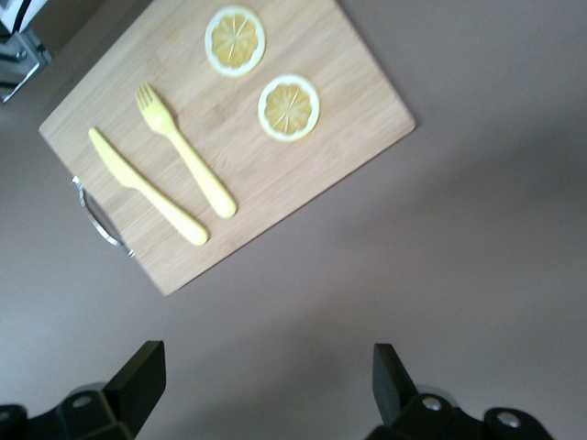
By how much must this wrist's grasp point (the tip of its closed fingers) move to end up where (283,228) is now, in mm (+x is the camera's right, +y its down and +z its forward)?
(-2, -52, 214)

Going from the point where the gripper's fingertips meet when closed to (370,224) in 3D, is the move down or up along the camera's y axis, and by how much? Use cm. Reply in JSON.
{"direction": "up", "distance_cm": 5.7}

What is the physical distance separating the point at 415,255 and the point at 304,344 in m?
0.161

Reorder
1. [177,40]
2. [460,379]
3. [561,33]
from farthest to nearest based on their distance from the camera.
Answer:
[460,379], [177,40], [561,33]

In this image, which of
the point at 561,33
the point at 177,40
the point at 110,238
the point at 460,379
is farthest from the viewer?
the point at 110,238

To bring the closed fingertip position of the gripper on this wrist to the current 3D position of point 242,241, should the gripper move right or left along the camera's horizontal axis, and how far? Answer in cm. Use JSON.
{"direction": "left", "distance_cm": 4.6}

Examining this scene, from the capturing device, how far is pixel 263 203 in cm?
36.1

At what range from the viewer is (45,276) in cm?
46.2

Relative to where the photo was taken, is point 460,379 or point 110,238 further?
point 110,238

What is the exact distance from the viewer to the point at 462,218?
0.337 metres

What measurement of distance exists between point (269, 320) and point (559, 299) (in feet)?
0.967

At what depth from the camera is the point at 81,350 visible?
47.9 cm

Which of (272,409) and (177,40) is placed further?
(272,409)

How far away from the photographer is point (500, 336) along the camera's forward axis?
35.7cm

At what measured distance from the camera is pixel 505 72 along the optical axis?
30.1 centimetres

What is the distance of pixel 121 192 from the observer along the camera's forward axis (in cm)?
39.3

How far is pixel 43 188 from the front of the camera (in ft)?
1.406

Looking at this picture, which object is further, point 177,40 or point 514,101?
point 177,40

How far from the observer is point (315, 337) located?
0.401 metres

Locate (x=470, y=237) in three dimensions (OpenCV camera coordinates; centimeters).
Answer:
(16.8, 1.6, 34.0)

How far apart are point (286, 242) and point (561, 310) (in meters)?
0.277

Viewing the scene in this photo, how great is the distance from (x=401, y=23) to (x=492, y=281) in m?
0.257

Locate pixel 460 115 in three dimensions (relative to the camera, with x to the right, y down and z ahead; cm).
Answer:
(14.8, -9.5, 31.6)

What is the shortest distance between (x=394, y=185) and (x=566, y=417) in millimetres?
300

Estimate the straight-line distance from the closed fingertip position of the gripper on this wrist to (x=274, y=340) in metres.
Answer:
0.261

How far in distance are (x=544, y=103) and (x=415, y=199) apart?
13.3 cm

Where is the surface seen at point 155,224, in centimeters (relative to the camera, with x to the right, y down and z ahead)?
(-15.6, 0.3, 39.3)
